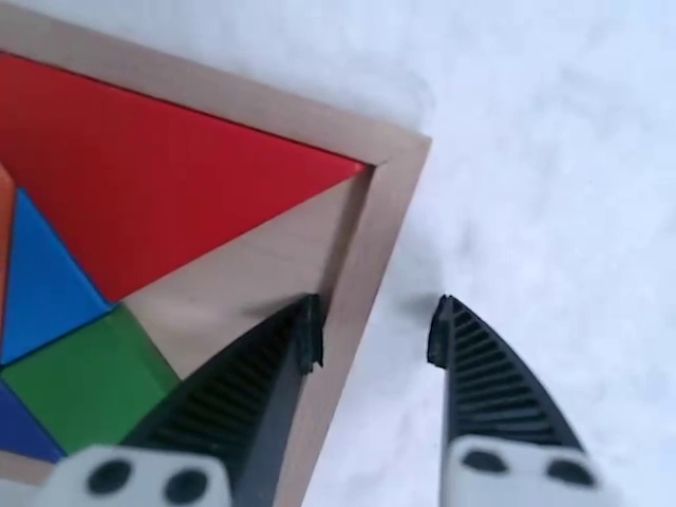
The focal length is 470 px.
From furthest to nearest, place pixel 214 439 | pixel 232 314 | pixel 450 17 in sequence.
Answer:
1. pixel 232 314
2. pixel 450 17
3. pixel 214 439

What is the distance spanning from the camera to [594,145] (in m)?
0.113

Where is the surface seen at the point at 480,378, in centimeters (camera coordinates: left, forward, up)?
(-2.7, 9.7, -2.5)

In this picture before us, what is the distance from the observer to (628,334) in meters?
0.127

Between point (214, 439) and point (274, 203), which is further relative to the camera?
point (274, 203)

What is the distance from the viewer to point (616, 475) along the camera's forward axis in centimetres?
14.0

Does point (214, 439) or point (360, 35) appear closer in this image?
point (214, 439)

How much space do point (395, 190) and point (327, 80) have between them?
0.029 meters

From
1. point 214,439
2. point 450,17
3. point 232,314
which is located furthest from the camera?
point 232,314

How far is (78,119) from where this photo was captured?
0.106 metres

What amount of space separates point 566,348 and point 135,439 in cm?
10.6

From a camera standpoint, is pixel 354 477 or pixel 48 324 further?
pixel 354 477

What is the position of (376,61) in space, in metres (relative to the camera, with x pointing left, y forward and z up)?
(-0.006, 0.108, 0.043)

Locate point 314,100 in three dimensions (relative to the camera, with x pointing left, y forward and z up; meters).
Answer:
(0.008, 0.105, 0.034)

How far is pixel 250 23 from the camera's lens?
0.106 m

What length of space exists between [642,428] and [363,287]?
9.1 centimetres

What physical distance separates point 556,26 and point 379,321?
81mm

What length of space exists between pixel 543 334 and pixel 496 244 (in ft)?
0.094

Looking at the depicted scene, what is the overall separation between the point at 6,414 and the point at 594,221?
0.536 feet

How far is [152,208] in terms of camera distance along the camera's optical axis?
112 millimetres

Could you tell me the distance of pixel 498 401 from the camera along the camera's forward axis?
9.1 cm

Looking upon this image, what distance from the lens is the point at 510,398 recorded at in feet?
0.302

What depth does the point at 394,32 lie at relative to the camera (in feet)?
0.348
